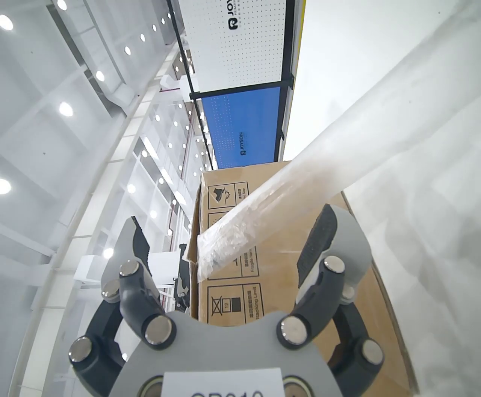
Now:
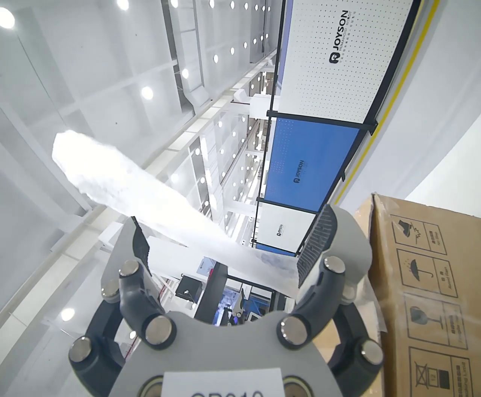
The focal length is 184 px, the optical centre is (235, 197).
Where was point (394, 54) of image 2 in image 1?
[287, 4]
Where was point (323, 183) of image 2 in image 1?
[269, 146]
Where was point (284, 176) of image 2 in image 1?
[232, 151]
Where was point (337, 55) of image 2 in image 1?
[234, 20]
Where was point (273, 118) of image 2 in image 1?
[198, 100]
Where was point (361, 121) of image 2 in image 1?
[279, 79]
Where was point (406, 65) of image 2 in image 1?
[301, 12]
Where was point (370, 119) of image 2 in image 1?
[286, 75]
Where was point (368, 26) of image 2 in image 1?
out of view
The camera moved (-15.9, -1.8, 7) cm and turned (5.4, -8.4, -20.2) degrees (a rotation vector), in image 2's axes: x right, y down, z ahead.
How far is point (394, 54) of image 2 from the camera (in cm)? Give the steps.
Match in image 1: (287, 4)
Lens distortion: too large to triangulate
Depth ≈ 148.6 cm
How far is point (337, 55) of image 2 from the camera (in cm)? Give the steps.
Match in image 1: (234, 20)
Lens distortion: too large to triangulate
Depth ≈ 163.6 cm
